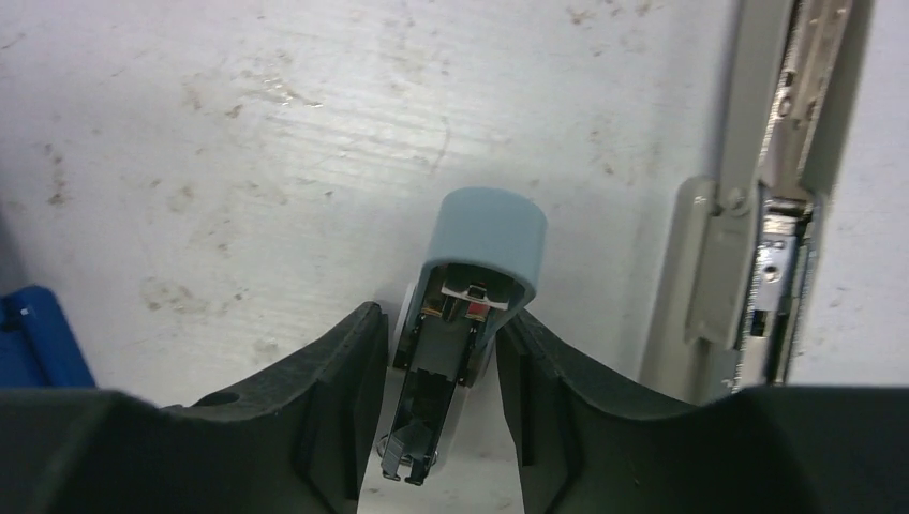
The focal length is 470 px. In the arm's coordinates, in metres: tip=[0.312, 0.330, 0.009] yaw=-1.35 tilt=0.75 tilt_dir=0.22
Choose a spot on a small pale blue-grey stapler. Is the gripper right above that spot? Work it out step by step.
Small pale blue-grey stapler: at (488, 241)
Spot straight below the gripper: (441, 313)
Error right in the image ≈ 0.010 m
Error up in the image ≈ 0.027 m
Image right, in the arm's axes = (cos(yaw), sin(yaw)) = (cos(-1.35), sin(-1.35)) = (0.219, -0.976)
Image up, in the arm's axes = (-sin(yaw), cos(yaw)) = (0.976, 0.219)
Move = error right × image right + error up × image up = 0.010 × (0.219, -0.976) + 0.027 × (0.976, 0.219) = (0.029, -0.004) m
Goal = tip + move = (0.312, 0.330) + (0.029, -0.004) = (0.341, 0.326) m
Length of the move = √(0.029² + (-0.004)²) = 0.029 m
Lined up (within 0.02 m)? 0.029 ≥ 0.02, so no
